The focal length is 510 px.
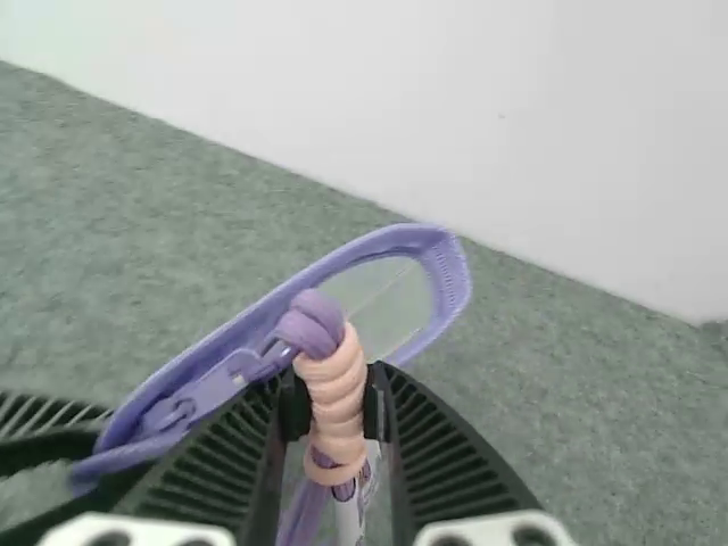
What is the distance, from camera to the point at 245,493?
8.6 centimetres

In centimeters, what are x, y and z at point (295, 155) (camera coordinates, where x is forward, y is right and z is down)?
(49.3, -7.7, -11.4)

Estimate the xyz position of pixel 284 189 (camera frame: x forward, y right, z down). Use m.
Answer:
(0.481, -0.085, -0.080)

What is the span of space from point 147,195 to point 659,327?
0.496 m

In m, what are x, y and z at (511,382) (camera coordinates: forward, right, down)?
(0.415, 0.110, 0.088)

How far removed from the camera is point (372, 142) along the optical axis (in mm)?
469

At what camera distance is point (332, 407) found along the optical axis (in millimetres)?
111

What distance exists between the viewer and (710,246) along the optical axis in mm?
477

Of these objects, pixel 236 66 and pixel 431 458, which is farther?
pixel 236 66

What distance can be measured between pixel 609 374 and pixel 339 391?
41.0 cm

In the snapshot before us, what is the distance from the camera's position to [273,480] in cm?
9.7

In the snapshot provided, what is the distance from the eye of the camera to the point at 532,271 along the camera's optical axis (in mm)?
514

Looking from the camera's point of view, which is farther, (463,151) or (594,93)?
(463,151)

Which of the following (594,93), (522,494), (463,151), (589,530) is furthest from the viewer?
(463,151)

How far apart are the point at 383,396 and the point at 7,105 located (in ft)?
1.604

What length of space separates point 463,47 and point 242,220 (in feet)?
0.745

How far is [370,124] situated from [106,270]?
0.246 metres

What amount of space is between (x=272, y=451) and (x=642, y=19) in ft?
1.307

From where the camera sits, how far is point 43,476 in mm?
276

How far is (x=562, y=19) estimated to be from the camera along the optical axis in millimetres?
374

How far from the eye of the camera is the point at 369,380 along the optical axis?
4.69 inches

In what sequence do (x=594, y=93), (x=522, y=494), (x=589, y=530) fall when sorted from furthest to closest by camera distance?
(x=594, y=93) > (x=589, y=530) > (x=522, y=494)

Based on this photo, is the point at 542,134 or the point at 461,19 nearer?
the point at 461,19
